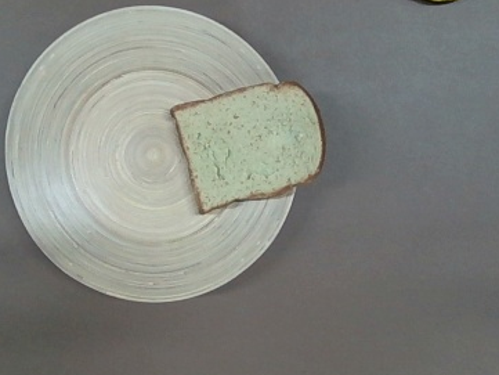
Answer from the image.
Is the bread less than 2 inches wide? True or false? false
From the camera's view, does the round light-wood plate at (x=101, y=162) sit to the right or to the left of the bread? left
